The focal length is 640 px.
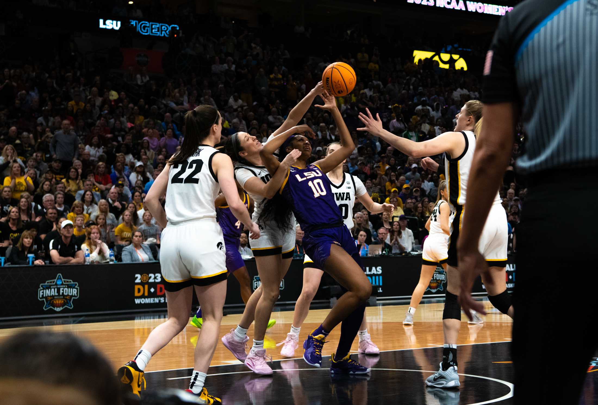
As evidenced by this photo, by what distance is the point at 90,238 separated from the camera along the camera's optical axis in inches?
466

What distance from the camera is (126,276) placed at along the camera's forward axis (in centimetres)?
1191

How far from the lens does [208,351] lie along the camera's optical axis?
4676 millimetres

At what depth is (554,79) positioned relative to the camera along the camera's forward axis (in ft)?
5.98

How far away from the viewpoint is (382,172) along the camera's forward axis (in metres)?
19.4

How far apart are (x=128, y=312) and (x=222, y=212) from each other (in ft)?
15.1

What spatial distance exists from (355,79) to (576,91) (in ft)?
16.7

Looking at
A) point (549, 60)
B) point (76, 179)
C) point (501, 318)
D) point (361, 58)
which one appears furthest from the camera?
point (361, 58)

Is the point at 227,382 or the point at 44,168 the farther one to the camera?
the point at 44,168

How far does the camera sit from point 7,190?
12.4 m

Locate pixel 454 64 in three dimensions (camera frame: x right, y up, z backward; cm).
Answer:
(704, 626, -2894)

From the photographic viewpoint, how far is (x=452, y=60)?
29016 mm

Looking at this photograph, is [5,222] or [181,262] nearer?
[181,262]

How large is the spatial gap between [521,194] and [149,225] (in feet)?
39.2

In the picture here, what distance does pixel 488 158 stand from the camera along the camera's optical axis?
2.03 metres

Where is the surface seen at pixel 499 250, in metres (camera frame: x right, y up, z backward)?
(1.67, -0.40, -5.30)

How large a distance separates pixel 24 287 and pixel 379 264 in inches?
283

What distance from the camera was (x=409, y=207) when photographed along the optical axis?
16.5 meters

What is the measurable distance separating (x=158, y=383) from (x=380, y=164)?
14.8 meters

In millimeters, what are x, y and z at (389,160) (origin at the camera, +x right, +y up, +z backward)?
(2862, 1339, -20062)

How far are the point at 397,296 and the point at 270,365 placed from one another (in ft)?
26.8

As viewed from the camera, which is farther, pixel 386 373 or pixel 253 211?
pixel 253 211

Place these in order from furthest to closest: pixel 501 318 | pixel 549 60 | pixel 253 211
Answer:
pixel 501 318, pixel 253 211, pixel 549 60
